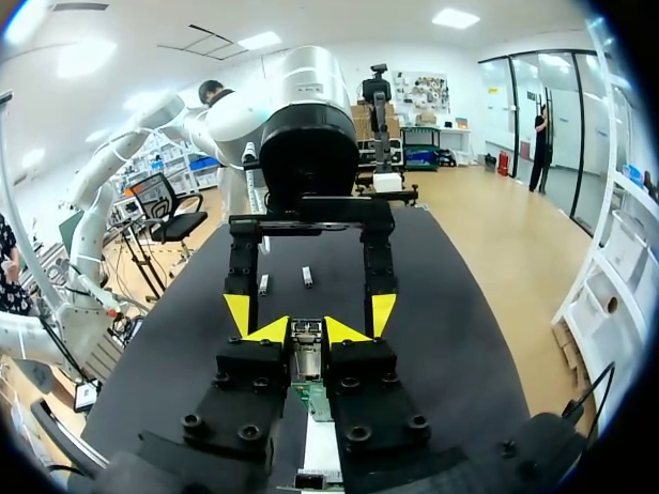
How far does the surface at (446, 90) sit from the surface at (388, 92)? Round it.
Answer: 237 cm.
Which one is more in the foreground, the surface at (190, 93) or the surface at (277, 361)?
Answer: The surface at (277, 361).
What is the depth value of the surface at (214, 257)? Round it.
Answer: 54 cm.
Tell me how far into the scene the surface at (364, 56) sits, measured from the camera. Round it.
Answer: 280 cm.
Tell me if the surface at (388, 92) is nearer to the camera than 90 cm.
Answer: No.
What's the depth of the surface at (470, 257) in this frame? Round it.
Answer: 152 cm.
